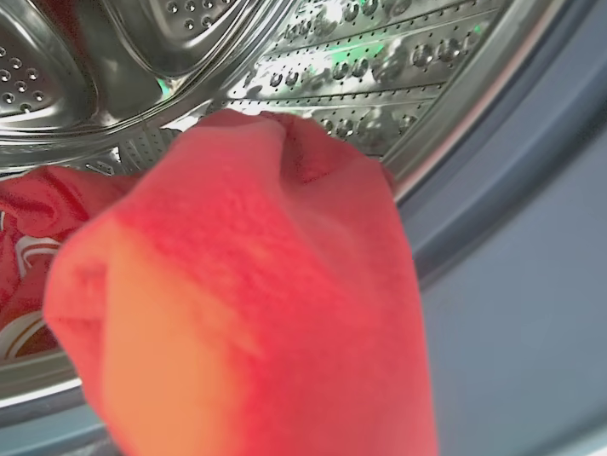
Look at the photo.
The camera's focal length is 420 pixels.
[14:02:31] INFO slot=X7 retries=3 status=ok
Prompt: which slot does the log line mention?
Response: the log line gives the slot as X7.

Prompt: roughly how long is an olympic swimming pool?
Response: an olympic swimming pool is 50 metres long.

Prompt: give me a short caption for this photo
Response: red cloth at a washing machine drum

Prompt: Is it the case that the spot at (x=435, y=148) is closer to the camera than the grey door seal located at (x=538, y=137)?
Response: no

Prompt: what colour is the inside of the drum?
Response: it's a shiny metallic silver.

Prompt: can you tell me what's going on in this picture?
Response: a reddish piece of fabric with an orange patch is at the opening of a metal washing machine drum, with more red cloth lying inside.

